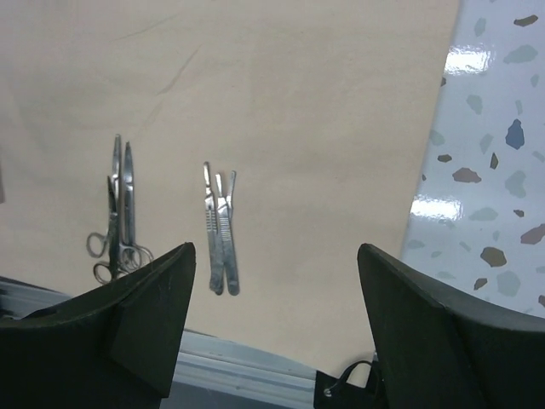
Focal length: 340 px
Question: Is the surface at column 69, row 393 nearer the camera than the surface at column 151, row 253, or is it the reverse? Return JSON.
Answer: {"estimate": "surface at column 69, row 393"}

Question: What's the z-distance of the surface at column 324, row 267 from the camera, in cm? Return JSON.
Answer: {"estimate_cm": 30.9}

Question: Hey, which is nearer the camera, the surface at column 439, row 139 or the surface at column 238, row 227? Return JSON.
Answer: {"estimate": "surface at column 439, row 139"}

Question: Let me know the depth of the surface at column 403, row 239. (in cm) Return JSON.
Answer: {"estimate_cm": 28.7}

